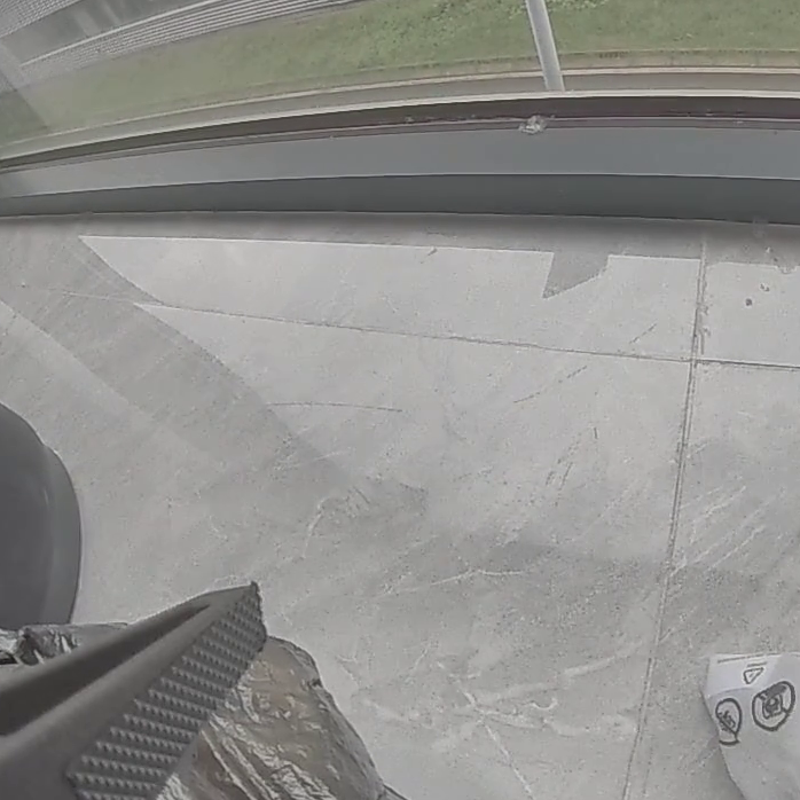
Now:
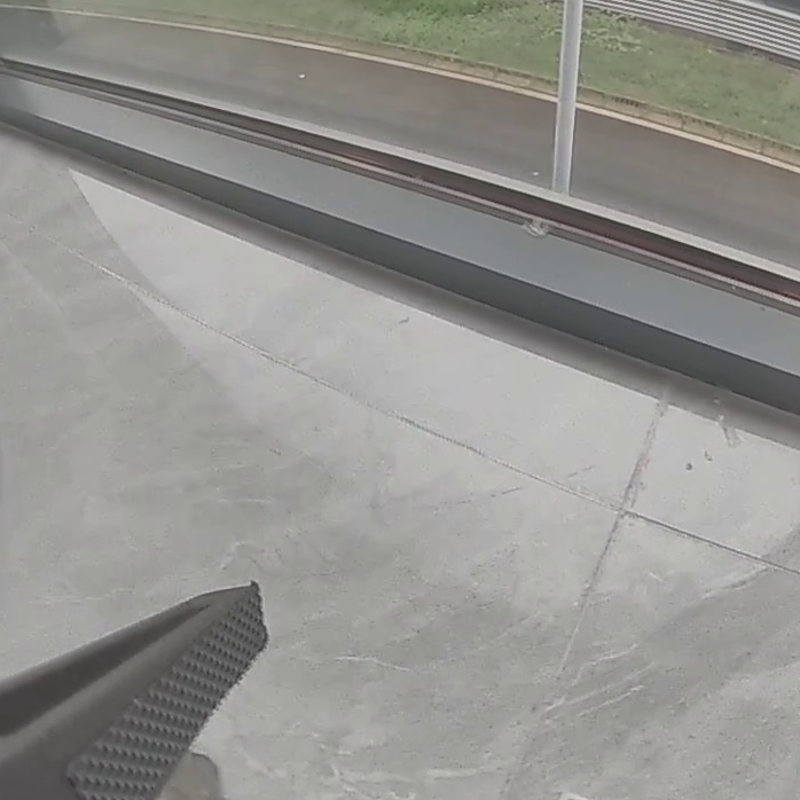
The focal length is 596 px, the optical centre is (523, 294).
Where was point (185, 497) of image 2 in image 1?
[262, 474]
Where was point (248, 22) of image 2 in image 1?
[209, 29]
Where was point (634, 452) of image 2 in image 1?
[690, 303]
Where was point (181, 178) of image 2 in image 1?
[190, 199]
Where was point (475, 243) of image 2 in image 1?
[478, 158]
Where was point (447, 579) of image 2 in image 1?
[536, 473]
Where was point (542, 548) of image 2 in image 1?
[623, 417]
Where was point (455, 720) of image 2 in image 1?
[579, 611]
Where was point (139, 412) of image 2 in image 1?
[201, 412]
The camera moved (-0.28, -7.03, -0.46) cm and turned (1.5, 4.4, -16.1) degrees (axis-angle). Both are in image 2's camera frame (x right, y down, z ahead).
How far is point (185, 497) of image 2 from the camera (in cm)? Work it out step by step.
Same point in image 1: (262, 474)
Lens distortion: too large to triangulate
Depth ≈ 39.0 cm
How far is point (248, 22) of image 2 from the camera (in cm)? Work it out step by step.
Same point in image 1: (209, 29)
Lens distortion: too large to triangulate
Depth ≈ 50.8 cm
